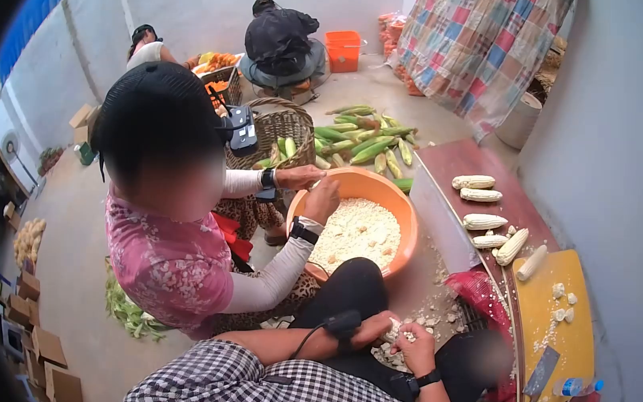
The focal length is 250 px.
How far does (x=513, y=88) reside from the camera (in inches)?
28.78

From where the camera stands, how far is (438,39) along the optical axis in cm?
95.1

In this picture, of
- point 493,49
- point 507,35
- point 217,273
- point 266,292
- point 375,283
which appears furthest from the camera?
point 493,49

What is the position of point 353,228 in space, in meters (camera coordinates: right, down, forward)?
(0.138, 0.117, 1.049)

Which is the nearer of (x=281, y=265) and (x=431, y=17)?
(x=281, y=265)

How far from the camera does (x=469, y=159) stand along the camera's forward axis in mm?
933

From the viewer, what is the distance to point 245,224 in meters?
0.790

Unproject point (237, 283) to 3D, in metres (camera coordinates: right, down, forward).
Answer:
(-0.157, 0.151, 0.418)

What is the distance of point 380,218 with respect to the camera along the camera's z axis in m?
1.057

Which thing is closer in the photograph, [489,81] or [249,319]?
[249,319]

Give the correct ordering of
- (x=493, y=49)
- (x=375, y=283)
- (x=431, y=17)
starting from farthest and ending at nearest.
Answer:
(x=431, y=17), (x=493, y=49), (x=375, y=283)

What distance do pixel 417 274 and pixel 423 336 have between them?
1.853ft

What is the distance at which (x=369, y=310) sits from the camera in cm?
49.4

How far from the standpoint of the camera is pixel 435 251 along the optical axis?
984 mm

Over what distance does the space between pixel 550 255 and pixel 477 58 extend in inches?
36.80

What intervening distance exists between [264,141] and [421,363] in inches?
51.32

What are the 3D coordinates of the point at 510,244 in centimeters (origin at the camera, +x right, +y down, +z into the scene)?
(62.9, 14.9, 62.9)

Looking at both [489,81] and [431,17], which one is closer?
[489,81]

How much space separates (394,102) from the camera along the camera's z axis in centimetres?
173.7

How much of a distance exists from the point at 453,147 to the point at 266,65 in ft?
4.456

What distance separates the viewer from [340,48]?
6.329ft

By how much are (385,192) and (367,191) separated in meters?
0.099

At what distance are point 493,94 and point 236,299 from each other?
3.994 feet
